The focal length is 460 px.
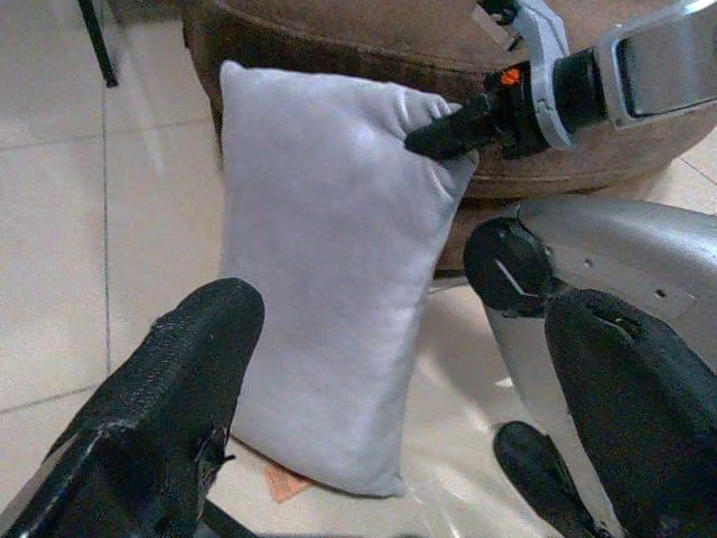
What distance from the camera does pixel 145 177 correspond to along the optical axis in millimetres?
823

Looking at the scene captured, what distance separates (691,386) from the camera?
66 mm

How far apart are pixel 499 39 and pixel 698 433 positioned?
0.306 m

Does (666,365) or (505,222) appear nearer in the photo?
(666,365)

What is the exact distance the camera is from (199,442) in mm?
73

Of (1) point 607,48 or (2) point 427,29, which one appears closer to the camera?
(1) point 607,48

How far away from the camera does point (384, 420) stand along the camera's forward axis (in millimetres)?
498

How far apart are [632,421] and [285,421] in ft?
1.534

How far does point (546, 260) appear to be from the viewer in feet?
1.192

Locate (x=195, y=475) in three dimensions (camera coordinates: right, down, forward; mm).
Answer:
(-27, 33, 73)

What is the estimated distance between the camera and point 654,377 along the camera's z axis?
70 mm

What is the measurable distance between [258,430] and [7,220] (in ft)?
1.912

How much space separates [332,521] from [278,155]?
1.329 feet

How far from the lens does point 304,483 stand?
0.541m

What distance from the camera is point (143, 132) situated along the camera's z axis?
890mm

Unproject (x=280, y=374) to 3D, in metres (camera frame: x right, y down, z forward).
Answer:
(-0.084, 0.109, 0.472)

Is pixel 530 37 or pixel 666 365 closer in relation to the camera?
pixel 666 365
